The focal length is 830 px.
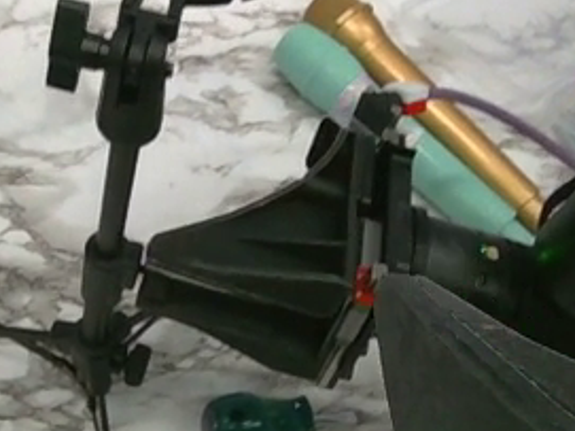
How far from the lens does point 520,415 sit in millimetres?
93

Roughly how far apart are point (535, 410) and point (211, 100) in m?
0.52

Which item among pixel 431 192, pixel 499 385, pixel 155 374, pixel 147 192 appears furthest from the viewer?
pixel 431 192

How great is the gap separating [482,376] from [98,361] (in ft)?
1.07

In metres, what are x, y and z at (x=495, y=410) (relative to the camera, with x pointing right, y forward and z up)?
(0.024, 0.100, -0.022)

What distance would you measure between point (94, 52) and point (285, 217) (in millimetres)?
133

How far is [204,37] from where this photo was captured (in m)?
0.62

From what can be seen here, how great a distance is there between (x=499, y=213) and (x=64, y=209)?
283 millimetres

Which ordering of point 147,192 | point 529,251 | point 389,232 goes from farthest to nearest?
point 147,192
point 529,251
point 389,232

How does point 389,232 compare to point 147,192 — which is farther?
point 147,192

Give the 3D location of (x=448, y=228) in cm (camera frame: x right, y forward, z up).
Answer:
(6.7, 35.9, -0.5)

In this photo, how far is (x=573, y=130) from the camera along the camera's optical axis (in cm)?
65.9

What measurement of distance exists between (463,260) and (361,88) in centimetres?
25.7

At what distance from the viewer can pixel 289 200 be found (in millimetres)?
356

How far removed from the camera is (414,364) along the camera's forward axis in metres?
0.13

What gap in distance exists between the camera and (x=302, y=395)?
1.529 ft

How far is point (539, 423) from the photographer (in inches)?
3.48

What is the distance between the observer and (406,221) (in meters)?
0.35

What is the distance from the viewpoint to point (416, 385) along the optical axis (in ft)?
0.43

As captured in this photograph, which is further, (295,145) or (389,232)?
(295,145)

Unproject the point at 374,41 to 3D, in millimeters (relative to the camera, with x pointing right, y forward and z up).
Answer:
(62, 612, 127)

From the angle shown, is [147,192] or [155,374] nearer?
[155,374]

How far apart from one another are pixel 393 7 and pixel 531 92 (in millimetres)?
130
